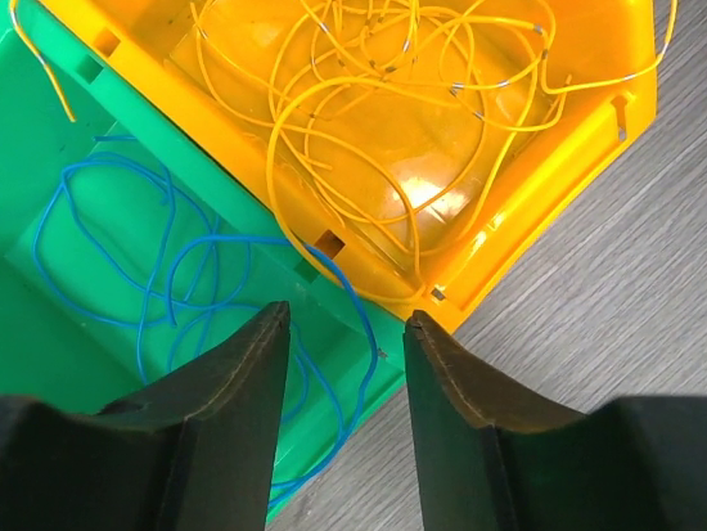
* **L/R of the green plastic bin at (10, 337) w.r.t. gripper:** left
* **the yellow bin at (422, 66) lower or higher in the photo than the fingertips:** higher
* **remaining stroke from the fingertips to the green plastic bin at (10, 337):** 18 millimetres
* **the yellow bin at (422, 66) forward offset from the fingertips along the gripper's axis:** 119 millimetres
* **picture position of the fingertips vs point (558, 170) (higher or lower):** lower
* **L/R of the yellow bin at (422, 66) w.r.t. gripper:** right
